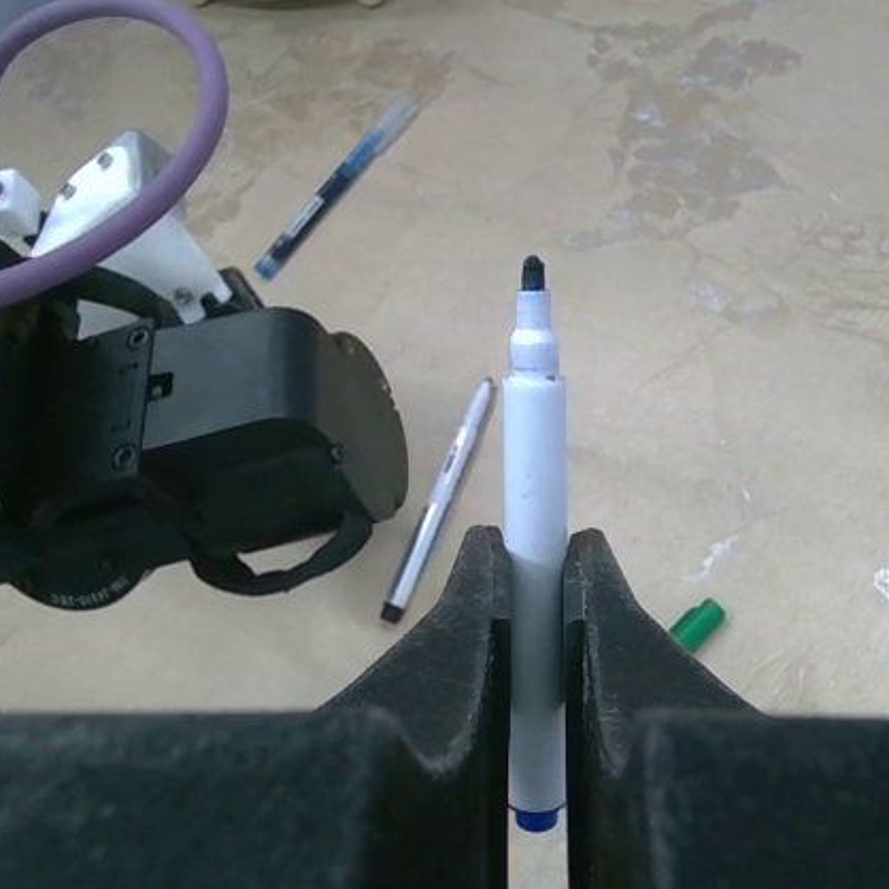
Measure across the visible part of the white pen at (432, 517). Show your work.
Physical size ≈ 13.0 cm
Edge pixels: (389, 622), (490, 379)
Size in the image = √((490 - 389)² + (622 - 379)²) = 263 px
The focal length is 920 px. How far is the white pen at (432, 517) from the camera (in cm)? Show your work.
Depth = focal length × physical size / size in the image = 920 × 13.0 / 263 = 45.5 cm
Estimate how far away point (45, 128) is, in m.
0.664
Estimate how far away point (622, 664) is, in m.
0.089
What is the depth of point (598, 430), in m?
0.441
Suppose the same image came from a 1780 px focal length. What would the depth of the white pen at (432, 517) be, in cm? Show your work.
Depth = focal length × physical size / size in the image = 1780 × 13.0 / 263 = 88.0 cm
